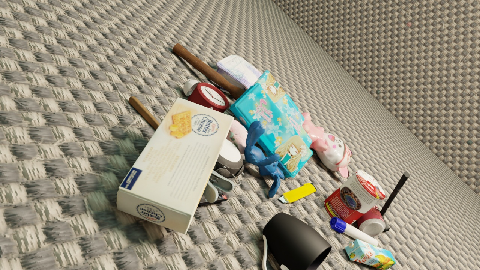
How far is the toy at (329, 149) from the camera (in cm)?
103.3
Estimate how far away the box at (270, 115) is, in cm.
84.0
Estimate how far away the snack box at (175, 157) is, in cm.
52.7
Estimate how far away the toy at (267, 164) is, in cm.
73.5
